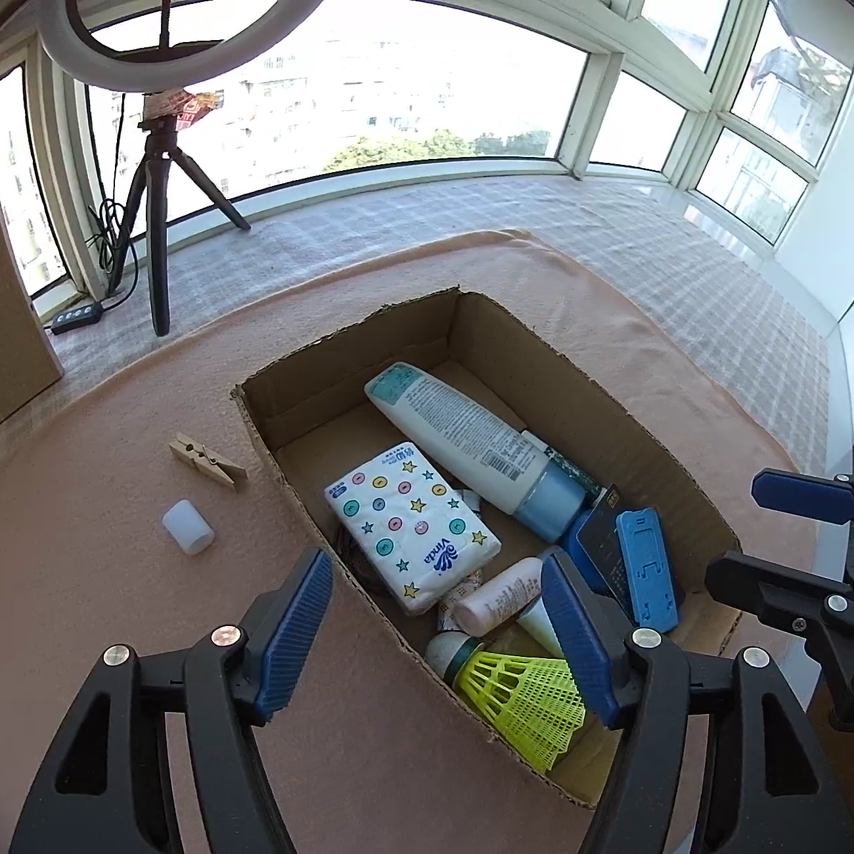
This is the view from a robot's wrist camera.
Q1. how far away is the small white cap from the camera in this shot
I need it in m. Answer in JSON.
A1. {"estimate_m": 0.192}

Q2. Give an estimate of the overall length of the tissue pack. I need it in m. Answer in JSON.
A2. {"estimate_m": 0.074}

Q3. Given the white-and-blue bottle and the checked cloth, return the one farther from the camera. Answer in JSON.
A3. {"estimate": "checked cloth"}

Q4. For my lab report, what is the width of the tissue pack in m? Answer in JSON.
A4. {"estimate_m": 0.053}

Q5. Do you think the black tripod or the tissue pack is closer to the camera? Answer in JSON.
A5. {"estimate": "tissue pack"}

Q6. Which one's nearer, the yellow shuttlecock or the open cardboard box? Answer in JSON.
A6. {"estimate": "yellow shuttlecock"}

